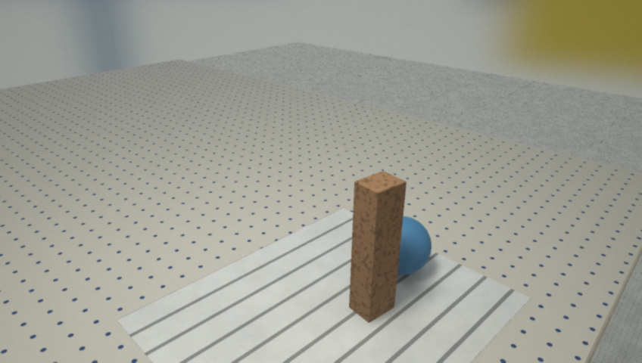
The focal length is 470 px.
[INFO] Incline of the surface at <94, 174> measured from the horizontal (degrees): 0 deg
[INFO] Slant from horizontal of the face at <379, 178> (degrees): 0 deg
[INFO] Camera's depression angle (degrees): 26 deg
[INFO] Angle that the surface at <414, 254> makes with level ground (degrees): 75 deg
